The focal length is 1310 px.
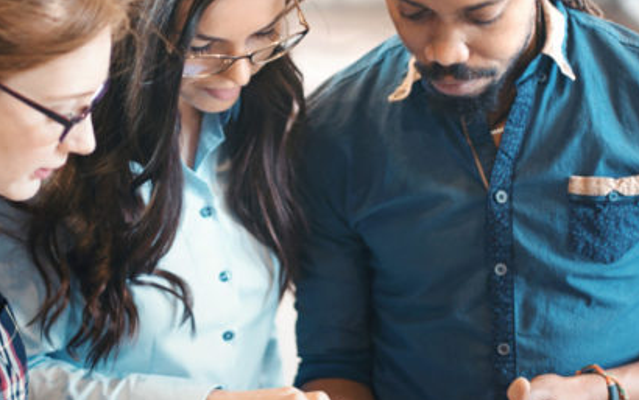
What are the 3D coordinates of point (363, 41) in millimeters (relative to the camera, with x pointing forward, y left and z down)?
(6151, -206, -740)

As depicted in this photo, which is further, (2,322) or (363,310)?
(363,310)

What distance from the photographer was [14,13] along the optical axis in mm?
1101

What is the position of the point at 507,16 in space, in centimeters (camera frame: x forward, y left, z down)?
(133, -19, -18)

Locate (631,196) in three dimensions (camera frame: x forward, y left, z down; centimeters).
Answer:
(136, -32, 0)

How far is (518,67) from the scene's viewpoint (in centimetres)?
142

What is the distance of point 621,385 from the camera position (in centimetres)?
138

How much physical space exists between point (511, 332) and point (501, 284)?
0.18 ft

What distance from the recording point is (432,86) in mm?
1379

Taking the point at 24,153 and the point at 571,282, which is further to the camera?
the point at 571,282

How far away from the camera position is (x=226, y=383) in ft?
4.95

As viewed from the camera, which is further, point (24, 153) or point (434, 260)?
point (434, 260)

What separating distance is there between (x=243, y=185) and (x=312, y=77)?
13.7 ft

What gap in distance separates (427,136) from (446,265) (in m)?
0.14

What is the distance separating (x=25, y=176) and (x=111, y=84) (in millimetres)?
229

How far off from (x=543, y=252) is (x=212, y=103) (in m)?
0.38

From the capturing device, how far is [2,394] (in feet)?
4.05

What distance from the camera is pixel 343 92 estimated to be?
4.89 feet

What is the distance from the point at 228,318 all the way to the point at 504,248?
1.07ft

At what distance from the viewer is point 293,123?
148cm

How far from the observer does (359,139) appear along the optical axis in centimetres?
145
